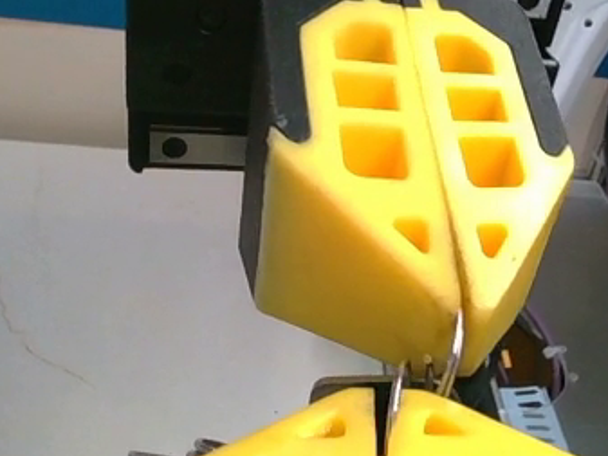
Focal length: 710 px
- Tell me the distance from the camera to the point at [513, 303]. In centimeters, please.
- Roughly 11 centimetres from the viewpoint.
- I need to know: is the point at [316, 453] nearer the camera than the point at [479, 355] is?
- yes
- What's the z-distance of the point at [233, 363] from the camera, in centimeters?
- Roughly 56 centimetres.
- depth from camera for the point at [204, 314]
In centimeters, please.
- Depth: 60 centimetres.
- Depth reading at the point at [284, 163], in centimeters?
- Its depth is about 10 centimetres.
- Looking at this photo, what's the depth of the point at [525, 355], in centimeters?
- It's 59 centimetres away.
